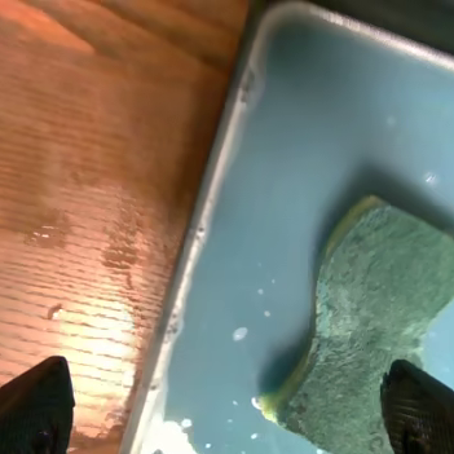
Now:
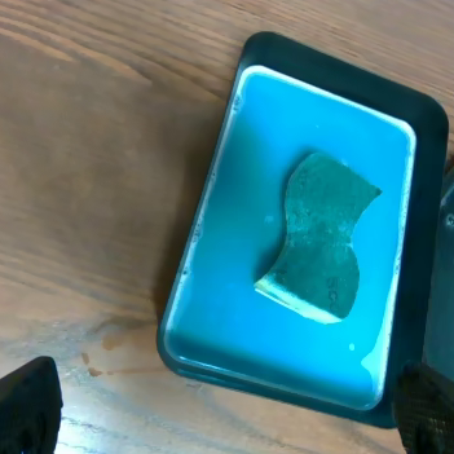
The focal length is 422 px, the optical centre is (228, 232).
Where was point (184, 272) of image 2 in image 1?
[152, 386]
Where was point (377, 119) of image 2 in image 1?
out of view
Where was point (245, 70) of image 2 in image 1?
[266, 14]
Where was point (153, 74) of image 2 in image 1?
[94, 30]
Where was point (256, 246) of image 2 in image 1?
[266, 338]
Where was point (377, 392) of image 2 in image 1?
out of view
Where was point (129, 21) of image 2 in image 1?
out of view
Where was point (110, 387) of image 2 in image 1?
out of view
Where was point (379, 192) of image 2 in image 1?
out of view
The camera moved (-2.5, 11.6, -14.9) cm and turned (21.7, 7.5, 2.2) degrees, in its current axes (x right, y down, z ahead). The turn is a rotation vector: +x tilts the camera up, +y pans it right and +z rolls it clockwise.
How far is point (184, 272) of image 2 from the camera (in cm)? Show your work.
Same point in image 1: (152, 386)
Lens distortion: small
Corrected for the turn = (152, 386) rotated by (-21.7, -7.5, -2.2) degrees = (75, 626)
Parallax in y = 626 - 272 = 354 px
Pixels from centre = 626 - 232 = 394 px
Depth = (focal length * move down - pixels from centre * move ahead) / parallax = (422 * 11.6 - 394 * (-14.9)) / 354 = (4895.2 - (-5870.6)) / 354 = 10765.8 / 354 = 30.4 cm
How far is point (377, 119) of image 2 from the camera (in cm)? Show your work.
Same point in image 1: out of view, so can't triangulate
Depth by eye ~ 38.0 cm
